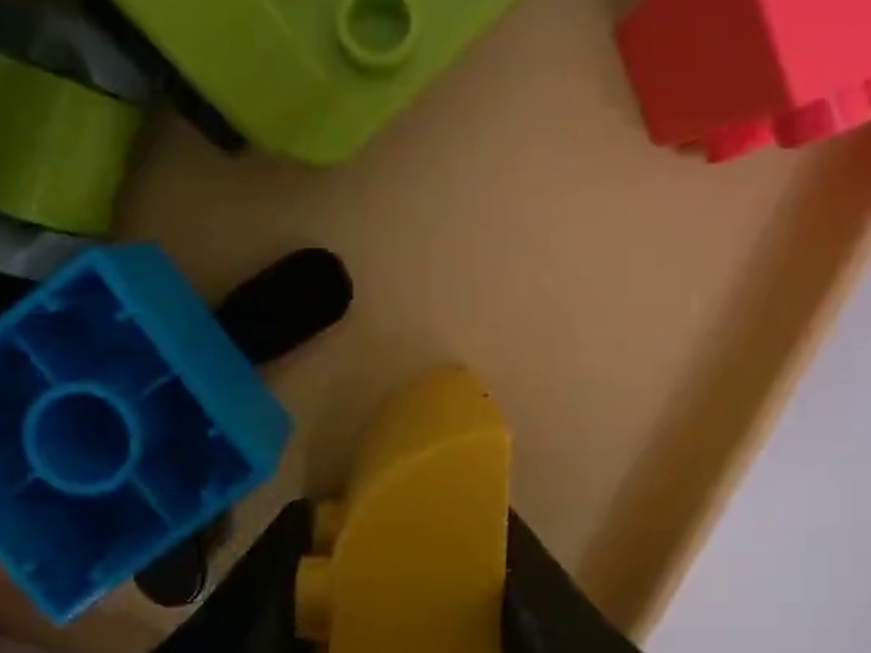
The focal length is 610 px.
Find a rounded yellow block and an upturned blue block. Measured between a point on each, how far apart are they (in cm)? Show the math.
Rounded yellow block: pixel (426, 554), depth ≈ 6.8 cm
Upturned blue block: pixel (84, 434), depth ≈ 7.4 cm
Offset in the image plane ≈ 4.3 cm
Depth offset = 7.4 - 6.8 = 0.6 cm
Distance = sqrt(offset in the image plane^2 + depth offset^2) = sqrt(4.3^2 + 0.6^2) = 4.3 cm
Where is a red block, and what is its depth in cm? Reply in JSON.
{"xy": [706, 55], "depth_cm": 7.3}
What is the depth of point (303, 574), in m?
0.071
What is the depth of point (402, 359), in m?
0.096
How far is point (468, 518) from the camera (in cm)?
6.8
